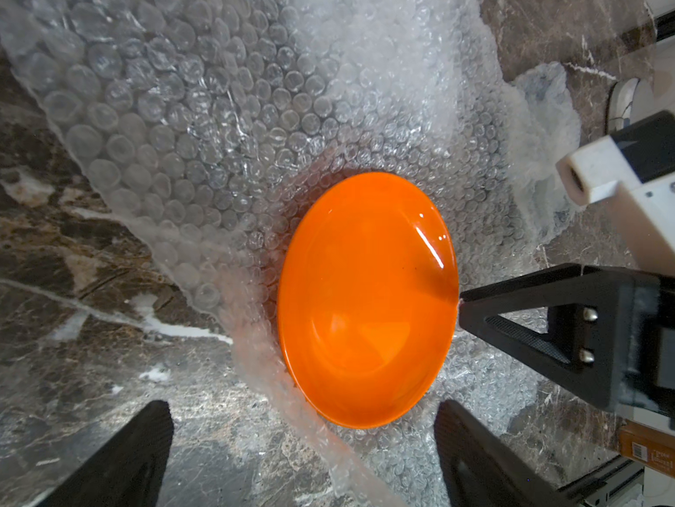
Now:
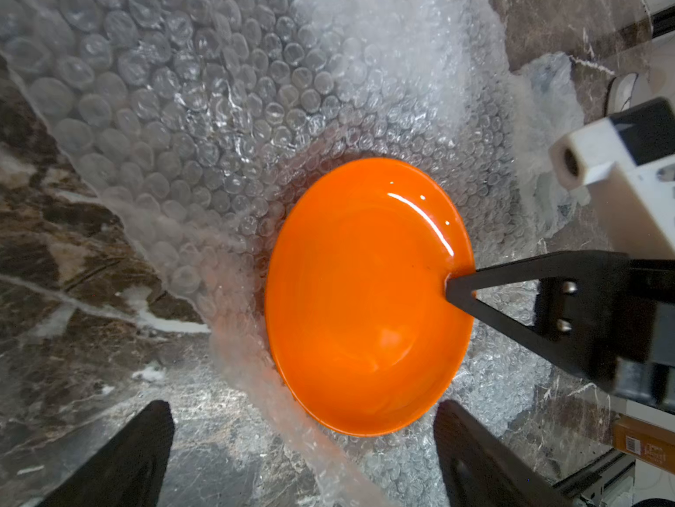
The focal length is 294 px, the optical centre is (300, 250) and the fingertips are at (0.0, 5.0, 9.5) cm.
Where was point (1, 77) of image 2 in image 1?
[25, 109]
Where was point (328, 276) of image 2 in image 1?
[332, 285]
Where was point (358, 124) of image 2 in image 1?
[355, 140]
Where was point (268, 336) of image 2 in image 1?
[279, 342]
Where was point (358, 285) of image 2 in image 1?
[360, 293]
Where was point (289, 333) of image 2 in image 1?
[299, 338]
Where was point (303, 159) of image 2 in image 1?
[305, 176]
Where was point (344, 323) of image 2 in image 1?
[348, 328]
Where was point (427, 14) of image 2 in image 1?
[418, 35]
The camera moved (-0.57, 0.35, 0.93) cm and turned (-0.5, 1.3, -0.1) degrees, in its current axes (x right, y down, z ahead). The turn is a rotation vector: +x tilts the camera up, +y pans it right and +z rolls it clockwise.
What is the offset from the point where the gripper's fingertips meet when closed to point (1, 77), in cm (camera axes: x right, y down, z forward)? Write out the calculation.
In image 1: (25, 109)
Lens distortion: small
Corrected for the turn = (25, 109) rotated by (0.5, -1.3, 0.1) degrees = (11, 102)
Parallax in y = 102 - 77 = 25 px
Pixels from centre = 102 - 250 = -148 px
Depth = (focal length * move down - pixels from centre * move ahead) / parallax = (294 * 0.35 - (-148) * 0.93) / 25 = (102.9 - (-137.64)) / 25 = 240.54 / 25 = 9.6 cm
Right of the camera ~ -9.8 cm
Down from the camera ~ -5.3 cm
From the fingertips = (right, down, depth) - fingertips = (-9.8, -5.3, 9.6) - (0.0, 5.0, 9.5) = (-9.8, -10.3, 0.1) cm
If I closed now, would that point be between the fingertips? no
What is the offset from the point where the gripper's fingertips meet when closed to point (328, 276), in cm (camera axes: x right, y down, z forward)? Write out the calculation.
In image 1: (332, 285)
Lens distortion: small
Corrected for the turn = (332, 285) rotated by (0.5, -1.3, 0.1) degrees = (325, 282)
Parallax in y = 282 - 276 = 6 px, too small to triangulate
Depth by eye ~ 16.9 cm
Right of the camera = (x - centre x) * depth / focal length = (328 - 300) * 16.9 / 294 = 1.6 cm
Down from the camera = (y - centre y) * depth / focal length = (276 - 250) * 16.9 / 294 = 1.5 cm
From the fingertips = (right, down, depth) - fingertips = (1.6, 1.5, 16.9) - (0.0, 5.0, 9.5) = (1.6, -3.5, 7.4) cm
If I closed now, would that point be between the fingertips? no
